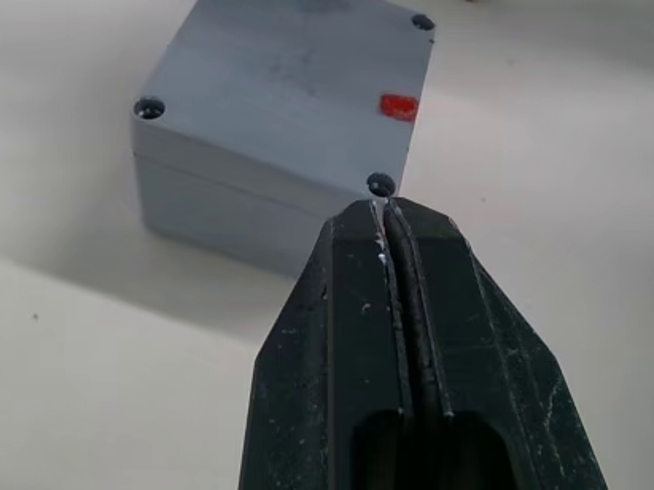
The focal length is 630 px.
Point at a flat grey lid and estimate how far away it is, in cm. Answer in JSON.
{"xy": [288, 66], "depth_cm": 17.2}
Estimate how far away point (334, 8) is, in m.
0.190
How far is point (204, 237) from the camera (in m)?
0.186
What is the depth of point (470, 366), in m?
0.061
